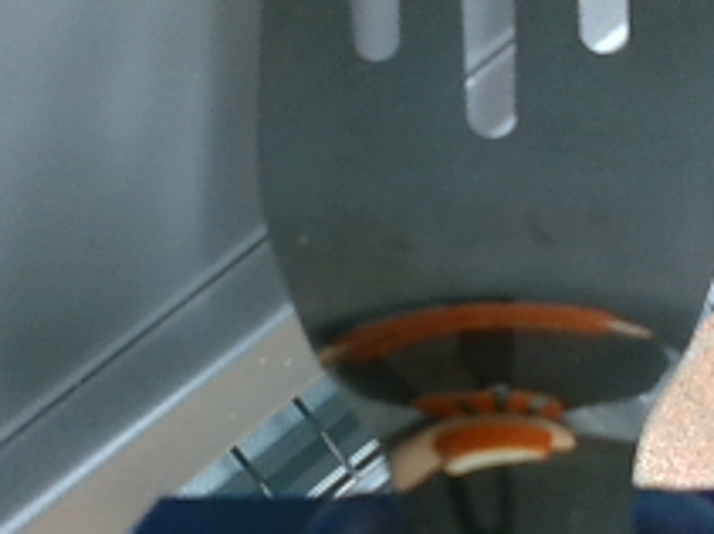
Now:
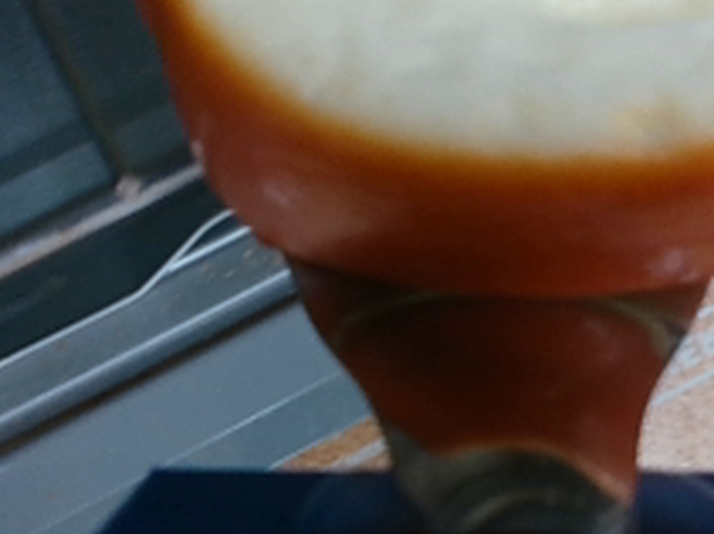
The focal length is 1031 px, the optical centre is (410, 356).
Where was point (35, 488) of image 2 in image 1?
out of view
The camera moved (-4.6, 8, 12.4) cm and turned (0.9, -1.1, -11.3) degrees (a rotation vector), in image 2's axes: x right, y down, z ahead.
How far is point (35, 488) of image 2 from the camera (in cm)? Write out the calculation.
In image 1: out of view, so can't triangulate
Estimated depth ≈ 16.7 cm
